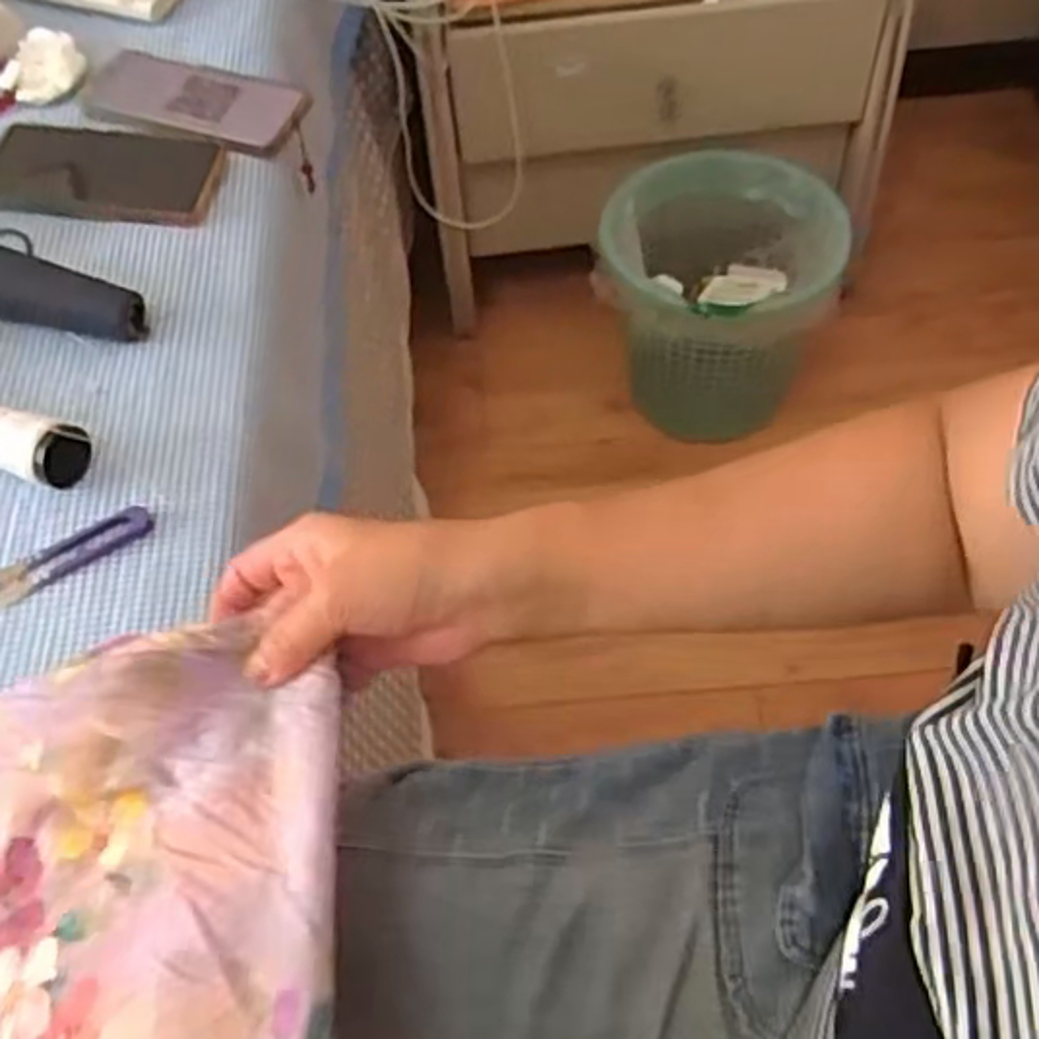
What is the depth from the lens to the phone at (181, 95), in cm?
81.7
